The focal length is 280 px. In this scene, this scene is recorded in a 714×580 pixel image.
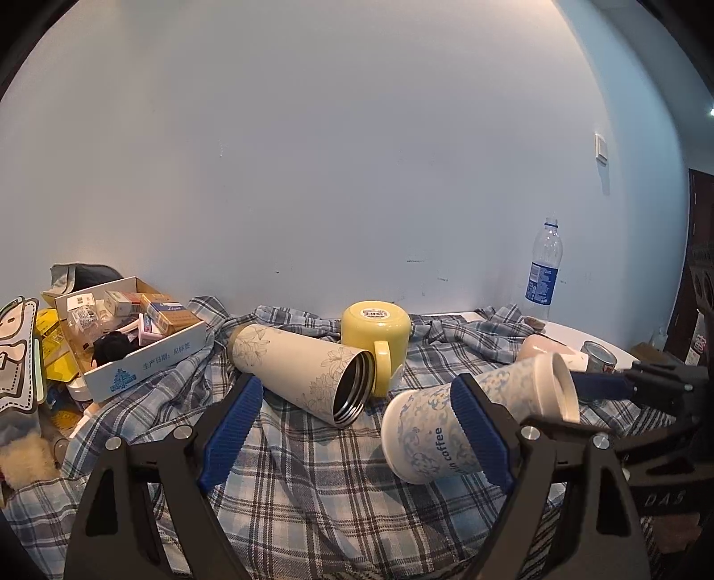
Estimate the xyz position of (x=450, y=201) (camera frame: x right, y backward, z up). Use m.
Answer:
(0.183, -0.488, 0.194)

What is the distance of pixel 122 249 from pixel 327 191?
0.40 m

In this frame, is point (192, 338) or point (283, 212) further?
point (283, 212)

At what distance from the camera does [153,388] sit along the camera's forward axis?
219 mm

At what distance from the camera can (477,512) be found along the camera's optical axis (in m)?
0.16

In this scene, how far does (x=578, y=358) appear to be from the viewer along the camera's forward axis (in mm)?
240

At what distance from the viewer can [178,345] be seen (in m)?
0.28

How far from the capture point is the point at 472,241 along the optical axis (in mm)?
531

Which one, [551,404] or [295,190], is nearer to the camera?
[551,404]

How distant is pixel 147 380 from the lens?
0.23 meters

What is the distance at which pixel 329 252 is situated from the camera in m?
0.47

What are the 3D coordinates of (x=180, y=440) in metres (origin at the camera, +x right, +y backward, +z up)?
(-0.056, -0.066, -0.044)

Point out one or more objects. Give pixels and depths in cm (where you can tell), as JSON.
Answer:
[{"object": "upside-down yellow mug", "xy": [377, 339], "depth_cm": 29.5}, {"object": "cream thermos", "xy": [308, 372], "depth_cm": 24.4}, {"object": "cup", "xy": [423, 436], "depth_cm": 15.2}, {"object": "water bottle", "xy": [542, 272]}]

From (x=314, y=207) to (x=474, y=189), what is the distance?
32.4 centimetres

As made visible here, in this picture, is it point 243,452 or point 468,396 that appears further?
point 243,452

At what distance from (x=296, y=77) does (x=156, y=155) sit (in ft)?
0.90

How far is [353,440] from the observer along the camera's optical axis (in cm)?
24.5

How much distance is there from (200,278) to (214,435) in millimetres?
431
